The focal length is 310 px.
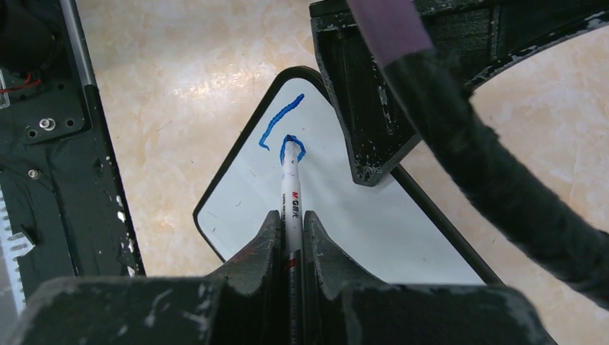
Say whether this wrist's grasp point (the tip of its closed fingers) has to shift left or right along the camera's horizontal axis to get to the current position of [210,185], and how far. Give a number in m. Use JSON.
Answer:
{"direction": "left", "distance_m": 0.073}

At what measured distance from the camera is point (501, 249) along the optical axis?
32.3cm

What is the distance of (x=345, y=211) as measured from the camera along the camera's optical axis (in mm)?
182

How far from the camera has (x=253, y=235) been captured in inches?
9.77

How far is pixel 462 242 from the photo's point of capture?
0.486ft

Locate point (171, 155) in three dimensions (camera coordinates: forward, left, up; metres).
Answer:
(0.328, 0.141, 0.020)

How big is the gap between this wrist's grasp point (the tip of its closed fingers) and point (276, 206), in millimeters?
69

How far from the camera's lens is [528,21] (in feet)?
0.280

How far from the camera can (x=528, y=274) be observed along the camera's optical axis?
0.322 meters

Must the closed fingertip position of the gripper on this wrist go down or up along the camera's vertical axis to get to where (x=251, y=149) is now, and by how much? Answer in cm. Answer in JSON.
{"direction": "up", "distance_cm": 3.7}

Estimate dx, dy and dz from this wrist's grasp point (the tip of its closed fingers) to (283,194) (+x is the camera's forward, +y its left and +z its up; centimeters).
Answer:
(0.3, 0.6, 1.1)

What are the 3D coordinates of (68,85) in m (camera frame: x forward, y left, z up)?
(0.323, 0.248, 0.094)

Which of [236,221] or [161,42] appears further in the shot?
[161,42]

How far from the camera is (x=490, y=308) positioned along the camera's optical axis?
32 mm

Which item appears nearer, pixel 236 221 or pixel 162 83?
pixel 236 221

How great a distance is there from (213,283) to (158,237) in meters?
0.327

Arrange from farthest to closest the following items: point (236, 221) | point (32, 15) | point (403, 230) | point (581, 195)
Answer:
point (581, 195) > point (32, 15) > point (236, 221) > point (403, 230)

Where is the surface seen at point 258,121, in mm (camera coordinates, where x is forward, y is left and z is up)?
(192, 28, 33)

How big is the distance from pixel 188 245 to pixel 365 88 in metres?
0.265

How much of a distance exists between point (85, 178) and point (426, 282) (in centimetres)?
33.9

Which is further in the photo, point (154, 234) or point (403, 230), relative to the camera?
point (154, 234)

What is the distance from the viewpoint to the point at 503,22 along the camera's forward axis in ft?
0.290

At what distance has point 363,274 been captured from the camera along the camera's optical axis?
7.6 centimetres

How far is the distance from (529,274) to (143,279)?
395mm

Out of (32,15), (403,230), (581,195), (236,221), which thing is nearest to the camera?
(403,230)

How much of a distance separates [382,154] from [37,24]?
14.44 inches

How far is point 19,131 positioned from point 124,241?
0.516 feet
